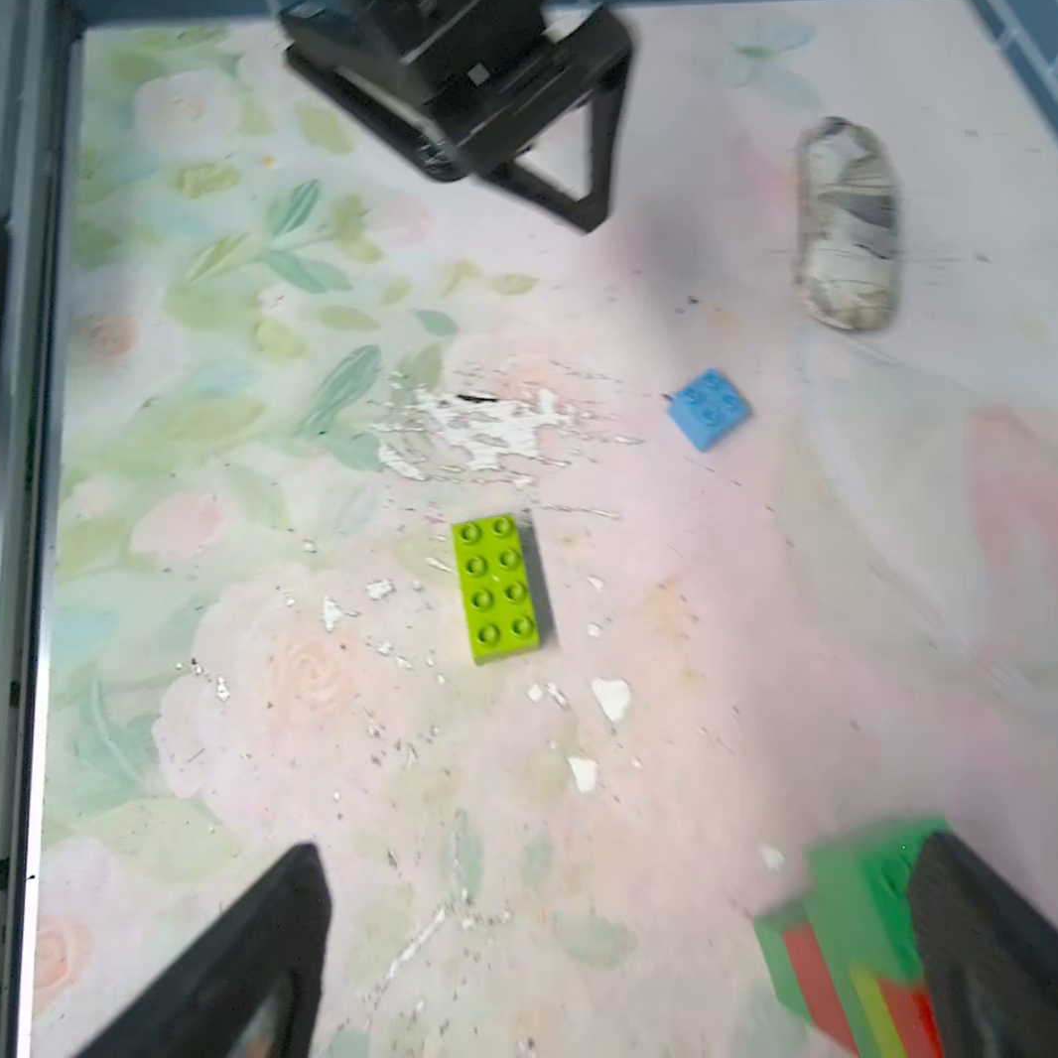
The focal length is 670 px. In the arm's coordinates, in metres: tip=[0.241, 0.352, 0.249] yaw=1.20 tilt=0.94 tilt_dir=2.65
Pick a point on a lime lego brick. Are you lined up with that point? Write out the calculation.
Lime lego brick: at (492, 572)
Where the gripper would land if lowered vertically: (529, 848)
Gap right in the image ~ -0.025 m
Gap up in the image ~ 0.115 m
Image right, in the arm's axes = (cos(yaw), sin(yaw)) = (cos(1.20), sin(1.20)) = (0.362, 0.932)
Image up, in the arm's axes = (-sin(yaw), cos(yaw)) = (-0.932, 0.362)
Move = gap right * image right + gap up * image up = -0.025 * (0.362, 0.932) + 0.115 * (-0.932, 0.362) = (-0.116, 0.018) m
Target = tip + move = (0.241, 0.352) + (-0.116, 0.018) = (0.125, 0.370) m
Distance to move = sqrt((-0.116)**2 + 0.018**2) = 0.117 m
Lined up (within 0.02 m)? 0.117 >= 0.02, so no
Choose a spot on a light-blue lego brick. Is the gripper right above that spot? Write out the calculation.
Light-blue lego brick: at (705, 406)
Where the gripper would land if lowered vertically: (529, 848)
Gap right in the image ~ 0.089 m
Gap up in the image ~ 0.214 m
Image right, in the arm's axes = (cos(yaw), sin(yaw)) = (cos(1.20), sin(1.20)) = (0.362, 0.932)
Image up, in the arm's axes = (-sin(yaw), cos(yaw)) = (-0.932, 0.362)
Move = gap right * image right + gap up * image up = 0.089 * (0.362, 0.932) + 0.214 * (-0.932, 0.362) = (-0.167, 0.160) m
Target = tip + move = (0.241, 0.352) + (-0.167, 0.160) = (0.074, 0.512) m
Distance to move = sqrt((-0.167)**2 + 0.160**2) = 0.231 m
Lined up (within 0.02 m)? 0.231 >= 0.02, so no
